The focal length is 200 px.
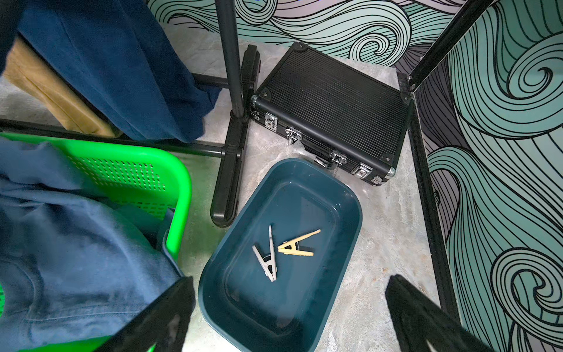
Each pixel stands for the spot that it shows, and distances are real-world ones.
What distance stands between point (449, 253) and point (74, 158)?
0.661 meters

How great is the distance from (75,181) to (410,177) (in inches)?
22.77

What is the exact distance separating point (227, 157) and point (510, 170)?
0.487 m

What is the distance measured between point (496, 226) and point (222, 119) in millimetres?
538

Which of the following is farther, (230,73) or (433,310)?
(230,73)

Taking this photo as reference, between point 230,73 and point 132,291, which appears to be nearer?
point 132,291

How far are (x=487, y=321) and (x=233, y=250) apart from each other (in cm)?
43.3

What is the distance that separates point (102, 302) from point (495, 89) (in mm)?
672

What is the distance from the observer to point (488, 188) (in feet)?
1.184

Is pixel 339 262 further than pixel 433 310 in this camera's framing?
Yes

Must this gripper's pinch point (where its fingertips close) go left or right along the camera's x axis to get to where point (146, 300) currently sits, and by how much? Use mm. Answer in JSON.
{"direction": "left", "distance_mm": 138}

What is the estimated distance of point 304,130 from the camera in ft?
1.252

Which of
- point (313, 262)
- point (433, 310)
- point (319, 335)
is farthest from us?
point (313, 262)

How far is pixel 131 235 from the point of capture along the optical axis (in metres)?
0.220

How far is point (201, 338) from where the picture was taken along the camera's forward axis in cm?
28.1

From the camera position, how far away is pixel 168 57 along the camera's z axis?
33.2 cm

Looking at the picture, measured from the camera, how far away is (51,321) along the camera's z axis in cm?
18.7

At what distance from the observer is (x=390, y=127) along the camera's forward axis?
1.338ft

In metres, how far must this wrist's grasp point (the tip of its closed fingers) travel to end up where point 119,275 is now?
0.220

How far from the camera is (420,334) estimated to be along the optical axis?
71mm

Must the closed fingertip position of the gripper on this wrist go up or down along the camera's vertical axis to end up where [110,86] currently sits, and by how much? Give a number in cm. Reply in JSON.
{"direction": "up", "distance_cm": 13.9}

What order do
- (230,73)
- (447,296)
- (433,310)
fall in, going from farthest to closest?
(447,296), (230,73), (433,310)

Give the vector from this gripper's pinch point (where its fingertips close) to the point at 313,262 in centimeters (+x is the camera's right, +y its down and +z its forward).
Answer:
(4.5, 9.1, 24.3)

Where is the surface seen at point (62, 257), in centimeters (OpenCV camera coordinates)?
(-24.8, 8.6, 21.8)

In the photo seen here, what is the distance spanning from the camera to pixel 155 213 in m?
0.326

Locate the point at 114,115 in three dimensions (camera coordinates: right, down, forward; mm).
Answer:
(-227, -72, 259)

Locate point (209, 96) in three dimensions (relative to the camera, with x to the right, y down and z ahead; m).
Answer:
(-0.167, -0.156, 0.427)
